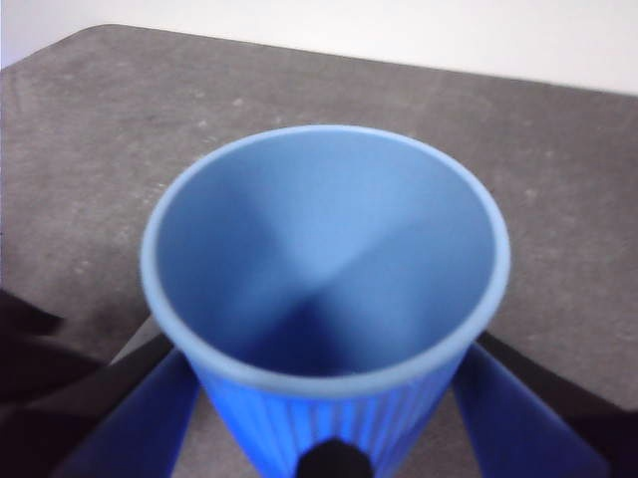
(1) what's the real distance the surface at (x=393, y=293) to the surface at (x=370, y=151)
Tell me briefly.
Solution: From the surface at (x=393, y=293) to the surface at (x=370, y=151) it is 4.5 centimeters.
(2) what's the real distance the surface at (x=54, y=244) to the surface at (x=68, y=233)
Tell me briefly.
Solution: From the surface at (x=54, y=244) to the surface at (x=68, y=233) it is 1.7 centimeters.
(3) what's the real distance the surface at (x=291, y=423) to the surface at (x=92, y=450)
Tell me briefly.
Solution: From the surface at (x=291, y=423) to the surface at (x=92, y=450) it is 3.4 centimeters.
(4) Give me the depth of the surface at (x=54, y=244). Tell me briefly.
Solution: Relative to the camera, the surface at (x=54, y=244) sits at a depth of 44.8 centimeters.
(5) Need depth of the surface at (x=360, y=405) from the camera. Tell me briefly.
Solution: The camera is separated from the surface at (x=360, y=405) by 6.9 centimeters.
